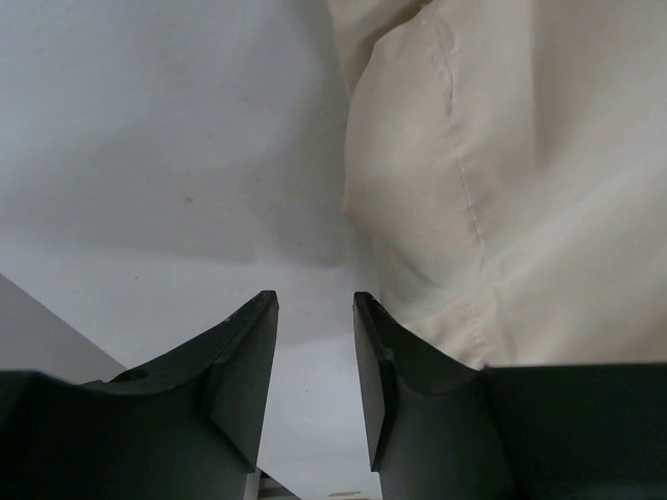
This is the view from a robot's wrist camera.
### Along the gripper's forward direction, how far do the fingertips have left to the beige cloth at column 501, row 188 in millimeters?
21 mm

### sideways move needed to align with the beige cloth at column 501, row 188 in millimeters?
63 mm right

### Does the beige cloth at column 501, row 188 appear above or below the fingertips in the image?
above

